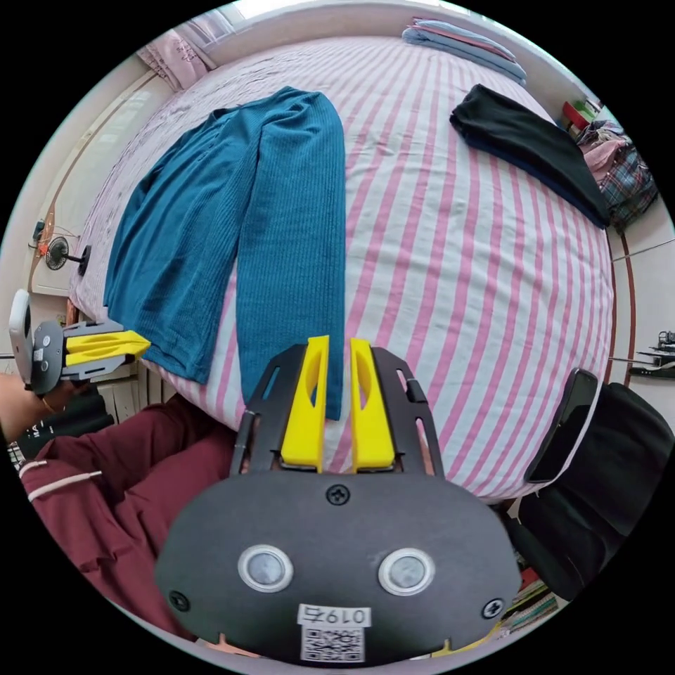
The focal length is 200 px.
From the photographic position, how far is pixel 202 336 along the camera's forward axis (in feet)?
0.726

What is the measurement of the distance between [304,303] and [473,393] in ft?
0.659

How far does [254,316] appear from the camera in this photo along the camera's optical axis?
211 millimetres

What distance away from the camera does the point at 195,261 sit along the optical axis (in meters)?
0.234

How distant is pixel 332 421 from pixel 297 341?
0.092 meters

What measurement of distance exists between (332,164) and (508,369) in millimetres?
326

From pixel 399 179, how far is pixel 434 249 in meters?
0.103

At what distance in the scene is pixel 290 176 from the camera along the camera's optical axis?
206mm

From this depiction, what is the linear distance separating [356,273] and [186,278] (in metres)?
0.253

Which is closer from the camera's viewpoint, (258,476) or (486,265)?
(258,476)

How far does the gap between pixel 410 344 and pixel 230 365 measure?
0.677 feet

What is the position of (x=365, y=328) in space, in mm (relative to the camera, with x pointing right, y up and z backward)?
(25, 14, -194)

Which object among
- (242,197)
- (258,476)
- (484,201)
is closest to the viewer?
(258,476)

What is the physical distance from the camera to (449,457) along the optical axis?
0.579 ft

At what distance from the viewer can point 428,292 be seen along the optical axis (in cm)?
18.1

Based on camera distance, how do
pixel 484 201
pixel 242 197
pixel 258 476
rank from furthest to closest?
pixel 242 197
pixel 484 201
pixel 258 476

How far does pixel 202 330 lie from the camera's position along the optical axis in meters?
0.222

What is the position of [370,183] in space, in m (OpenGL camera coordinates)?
(0.038, 0.191, -0.191)

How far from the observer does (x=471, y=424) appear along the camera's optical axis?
17.4 cm

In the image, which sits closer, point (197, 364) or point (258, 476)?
point (258, 476)

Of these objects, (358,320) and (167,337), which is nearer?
(358,320)

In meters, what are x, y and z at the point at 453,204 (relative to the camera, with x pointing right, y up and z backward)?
(0.131, 0.158, -0.171)

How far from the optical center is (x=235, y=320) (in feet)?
0.714
